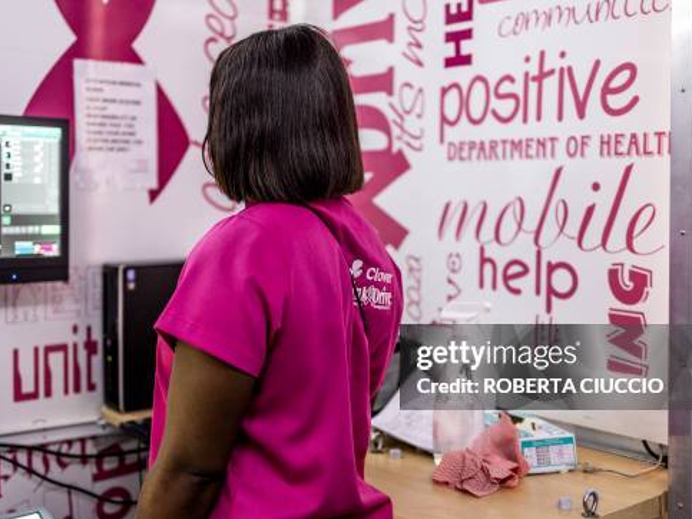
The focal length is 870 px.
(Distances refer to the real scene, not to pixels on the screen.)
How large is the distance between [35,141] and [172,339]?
1484 mm

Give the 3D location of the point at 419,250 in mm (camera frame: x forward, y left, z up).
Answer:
(2729, -227, 29)

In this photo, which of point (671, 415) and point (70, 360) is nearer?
point (671, 415)

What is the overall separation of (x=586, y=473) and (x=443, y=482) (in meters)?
0.36

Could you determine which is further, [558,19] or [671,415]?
[558,19]

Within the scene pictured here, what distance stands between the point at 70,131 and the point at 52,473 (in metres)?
1.06

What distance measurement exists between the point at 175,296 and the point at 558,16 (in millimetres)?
1560

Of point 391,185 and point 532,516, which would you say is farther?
point 391,185

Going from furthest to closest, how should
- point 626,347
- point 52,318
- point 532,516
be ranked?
point 52,318 → point 626,347 → point 532,516

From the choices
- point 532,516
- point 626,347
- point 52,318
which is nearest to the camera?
point 532,516

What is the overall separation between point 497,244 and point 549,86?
0.45 meters

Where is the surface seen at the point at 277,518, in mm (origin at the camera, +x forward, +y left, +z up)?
(1170, 93, -348)

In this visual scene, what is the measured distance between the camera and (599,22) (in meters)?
2.23

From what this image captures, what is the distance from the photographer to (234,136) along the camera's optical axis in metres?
1.24

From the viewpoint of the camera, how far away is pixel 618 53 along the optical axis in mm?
2194

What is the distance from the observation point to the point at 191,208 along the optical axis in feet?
9.61

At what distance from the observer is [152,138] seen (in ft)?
9.23

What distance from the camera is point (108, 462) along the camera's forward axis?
281cm

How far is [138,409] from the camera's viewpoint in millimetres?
2663

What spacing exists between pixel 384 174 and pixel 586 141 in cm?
77

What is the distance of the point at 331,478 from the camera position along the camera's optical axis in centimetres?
120

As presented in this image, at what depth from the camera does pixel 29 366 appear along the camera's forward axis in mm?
2601

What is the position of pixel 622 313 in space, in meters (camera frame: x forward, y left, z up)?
(2.21, -0.69, -0.13)
